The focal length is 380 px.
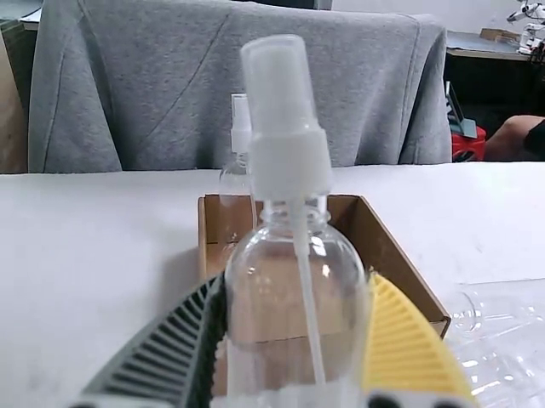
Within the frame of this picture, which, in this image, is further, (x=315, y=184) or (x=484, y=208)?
(x=484, y=208)

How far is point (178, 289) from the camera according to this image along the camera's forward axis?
318 mm

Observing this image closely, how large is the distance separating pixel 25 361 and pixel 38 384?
23 millimetres

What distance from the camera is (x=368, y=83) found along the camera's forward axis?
1.587 ft

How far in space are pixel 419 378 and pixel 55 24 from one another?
47.3 cm

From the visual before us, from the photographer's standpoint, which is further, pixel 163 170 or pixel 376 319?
pixel 163 170

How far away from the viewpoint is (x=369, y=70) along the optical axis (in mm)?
476

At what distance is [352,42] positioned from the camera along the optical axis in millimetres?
455

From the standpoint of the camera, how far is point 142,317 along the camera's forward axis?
29.0cm

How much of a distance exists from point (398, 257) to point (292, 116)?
0.250 m

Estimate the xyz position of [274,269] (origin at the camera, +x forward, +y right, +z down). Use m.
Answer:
(0.096, 0.000, 0.016)

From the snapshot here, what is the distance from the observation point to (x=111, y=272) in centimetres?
33.3

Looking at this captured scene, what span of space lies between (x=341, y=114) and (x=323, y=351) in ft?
1.435

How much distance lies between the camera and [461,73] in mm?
1711

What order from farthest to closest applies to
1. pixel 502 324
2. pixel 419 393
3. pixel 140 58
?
1. pixel 140 58
2. pixel 502 324
3. pixel 419 393

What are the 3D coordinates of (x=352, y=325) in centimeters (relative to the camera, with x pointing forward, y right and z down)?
(9.8, 2.0, 3.1)

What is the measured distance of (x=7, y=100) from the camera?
43.88 inches
